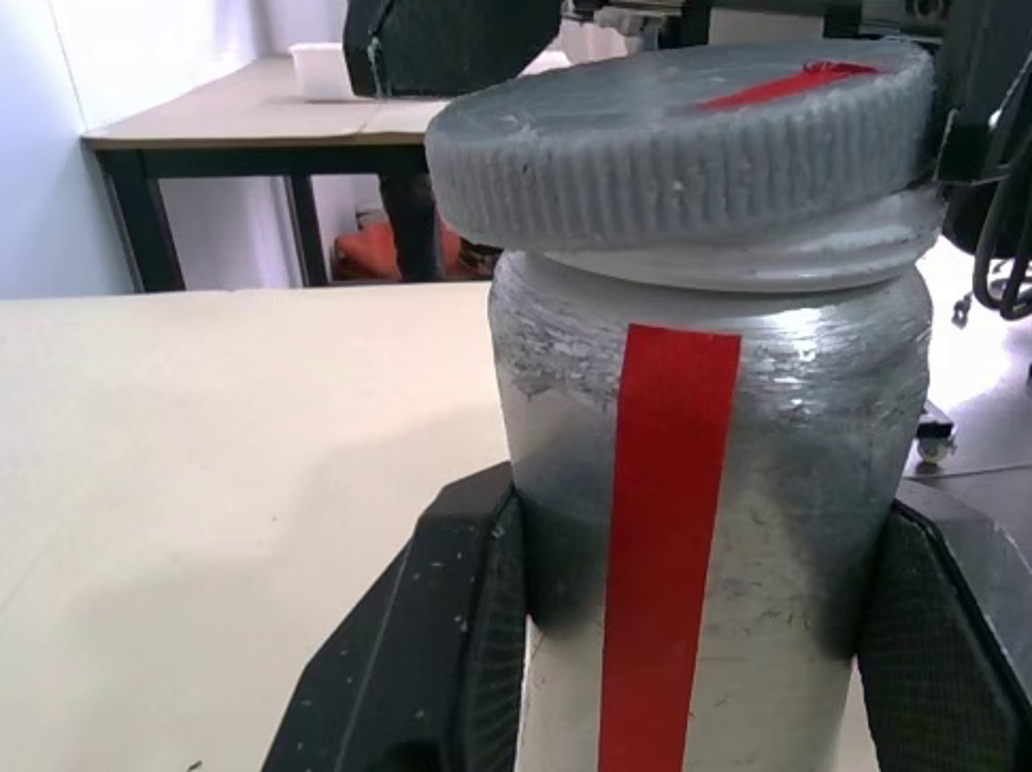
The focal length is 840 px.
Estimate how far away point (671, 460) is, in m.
0.07
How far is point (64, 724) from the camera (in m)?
0.28
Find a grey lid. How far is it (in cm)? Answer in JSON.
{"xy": [701, 143], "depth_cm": 6.0}
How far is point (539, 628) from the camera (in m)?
0.09
